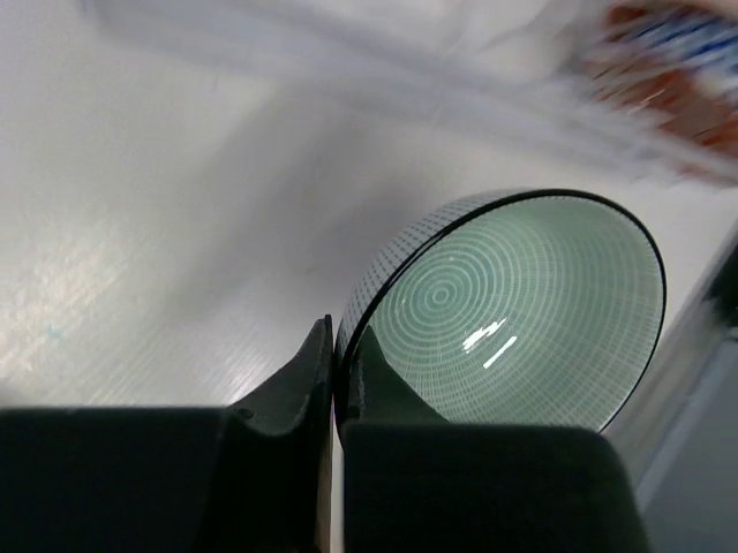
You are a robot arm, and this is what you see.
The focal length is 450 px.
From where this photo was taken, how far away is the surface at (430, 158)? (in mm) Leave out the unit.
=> 279
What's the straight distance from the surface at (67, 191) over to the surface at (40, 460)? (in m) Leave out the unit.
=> 0.216
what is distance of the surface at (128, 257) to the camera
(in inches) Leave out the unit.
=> 8.6
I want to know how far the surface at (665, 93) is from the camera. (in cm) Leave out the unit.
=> 25.8
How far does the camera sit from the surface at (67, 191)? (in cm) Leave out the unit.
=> 20.6
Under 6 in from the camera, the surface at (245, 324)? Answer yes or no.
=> No.
